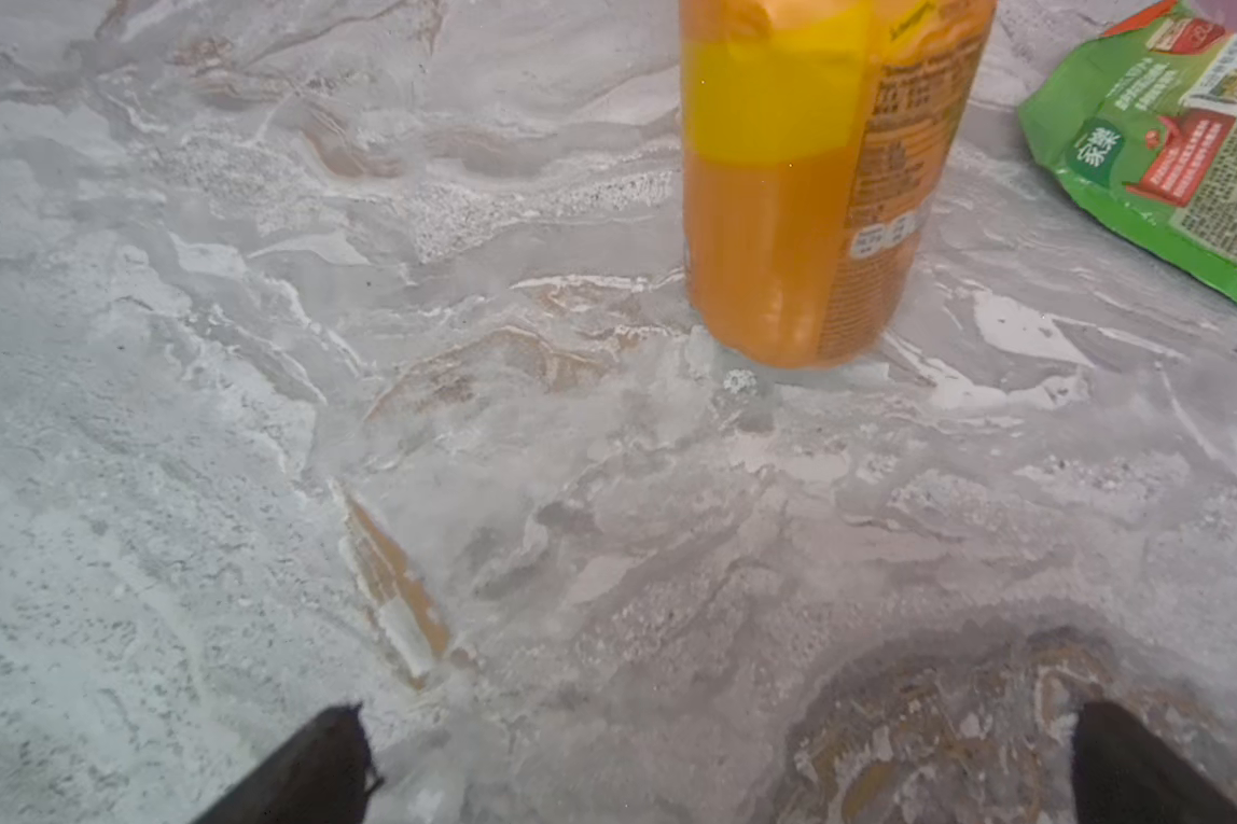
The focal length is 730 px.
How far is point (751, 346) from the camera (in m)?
0.199
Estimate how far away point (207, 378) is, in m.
0.208
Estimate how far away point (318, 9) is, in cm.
31.1
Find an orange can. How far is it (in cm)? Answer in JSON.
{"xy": [834, 91], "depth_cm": 13.4}
